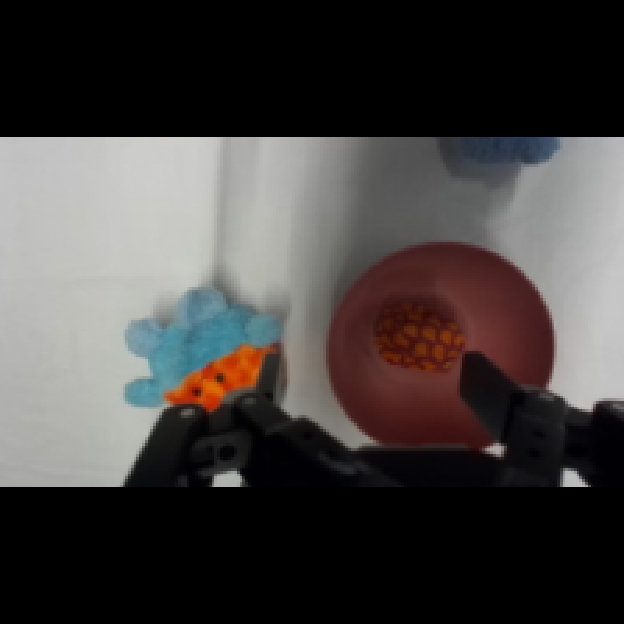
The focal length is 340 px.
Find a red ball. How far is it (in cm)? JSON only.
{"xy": [416, 335], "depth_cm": 30.7}
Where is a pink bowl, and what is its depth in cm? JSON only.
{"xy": [522, 299], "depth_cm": 26.9}
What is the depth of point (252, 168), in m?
0.32
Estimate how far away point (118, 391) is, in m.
0.37
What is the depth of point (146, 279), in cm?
34.3
